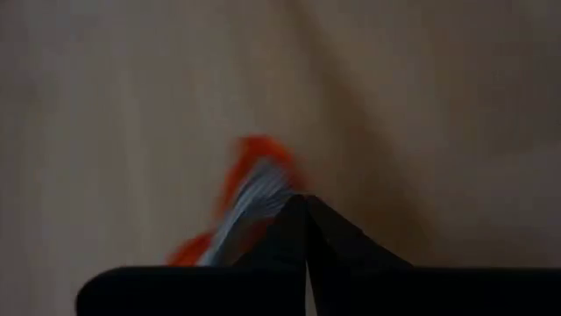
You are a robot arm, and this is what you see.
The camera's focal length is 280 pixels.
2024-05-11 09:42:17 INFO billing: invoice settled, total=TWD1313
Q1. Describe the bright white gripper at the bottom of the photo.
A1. The gripper at the bottom of the photo is black, not bright white.

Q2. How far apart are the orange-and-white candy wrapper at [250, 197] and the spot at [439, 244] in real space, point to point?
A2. 3.1 in

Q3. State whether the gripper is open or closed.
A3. It looks closed

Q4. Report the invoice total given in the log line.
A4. TWD1313

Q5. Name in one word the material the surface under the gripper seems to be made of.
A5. Wood

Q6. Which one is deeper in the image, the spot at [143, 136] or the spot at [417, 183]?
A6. The spot at [143, 136]

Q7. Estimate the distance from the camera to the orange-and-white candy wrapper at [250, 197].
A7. 5.1 in

